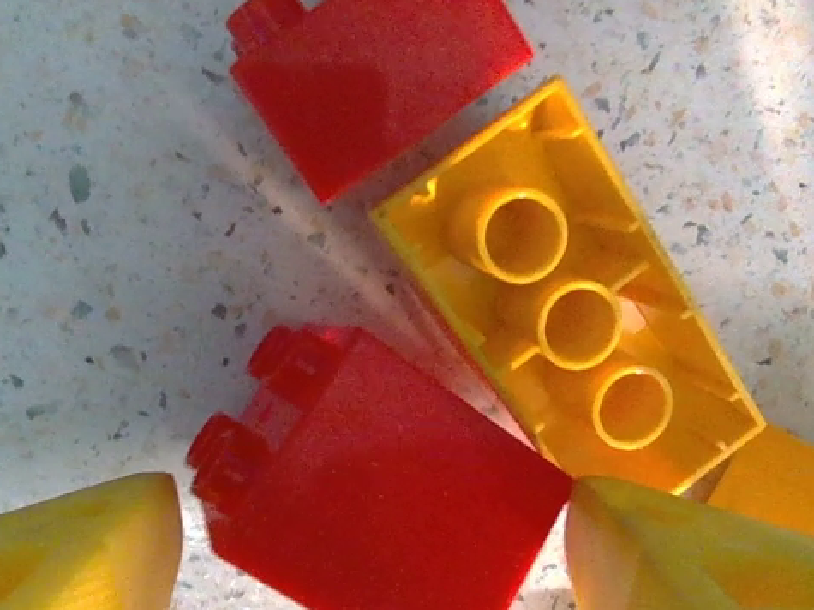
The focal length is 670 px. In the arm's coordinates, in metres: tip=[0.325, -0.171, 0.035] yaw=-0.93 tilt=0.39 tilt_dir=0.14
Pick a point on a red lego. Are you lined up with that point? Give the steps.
Red lego: at (359, 489)
Where the gripper would land: (370, 511)
Error right in the image: about -0.003 m
Error up in the image: about 0.007 m
Image right, in the arm's axes = (cos(yaw), sin(yaw)) = (cos(-0.93), sin(-0.93)) = (0.598, -0.802)
Image up, in the arm's axes = (-sin(yaw), cos(yaw)) = (0.802, 0.598)
Move = error right * image right + error up * image up = -0.003 * (0.598, -0.802) + 0.007 * (0.802, 0.598) = (0.004, 0.007) m
Target = tip + move = (0.325, -0.171) + (0.004, 0.007) = (0.329, -0.164) m
Length of the move = sqrt(0.004^2 + 0.007^2) = 0.008 m
Lined up (within 0.02 m)? 0.008 < 0.02, so yes
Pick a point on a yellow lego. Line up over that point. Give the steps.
Yellow lego: at (523, 233)
Where the gripper would land: (370, 511)
Error right in the image: about 0.022 m
Error up in the image: about 0.038 m
Image right, in the arm's axes = (cos(yaw), sin(yaw)) = (cos(-0.93), sin(-0.93)) = (0.598, -0.802)
Image up, in the arm's axes = (-sin(yaw), cos(yaw)) = (0.802, 0.598)
Move = error right * image right + error up * image up = 0.022 * (0.598, -0.802) + 0.038 * (0.802, 0.598) = (0.044, 0.005) m
Target = tip + move = (0.325, -0.171) + (0.044, 0.005) = (0.369, -0.166) m
Length of the move = sqrt(0.044^2 + 0.005^2) = 0.044 m
Lined up before moving (within 0.02 m)? 0.044 >= 0.02, so no
